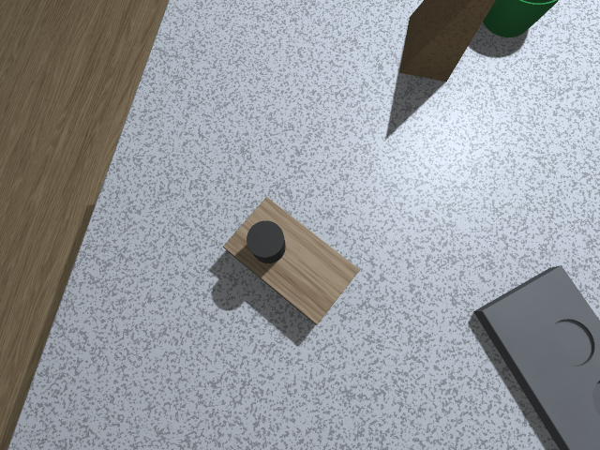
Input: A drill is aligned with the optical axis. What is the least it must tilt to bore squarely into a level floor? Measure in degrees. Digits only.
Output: 14
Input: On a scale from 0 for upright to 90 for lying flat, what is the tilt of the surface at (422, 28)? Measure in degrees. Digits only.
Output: 18
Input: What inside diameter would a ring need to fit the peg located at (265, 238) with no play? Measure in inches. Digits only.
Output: 1.1
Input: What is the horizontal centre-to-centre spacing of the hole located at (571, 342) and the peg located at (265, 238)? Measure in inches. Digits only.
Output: 9.8
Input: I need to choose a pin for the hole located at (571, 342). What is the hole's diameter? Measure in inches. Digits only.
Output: 1.4
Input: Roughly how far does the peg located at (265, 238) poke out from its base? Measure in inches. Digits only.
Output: 1.2
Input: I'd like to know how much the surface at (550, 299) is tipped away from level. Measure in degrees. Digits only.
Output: 0
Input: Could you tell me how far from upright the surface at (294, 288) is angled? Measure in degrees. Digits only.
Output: 90
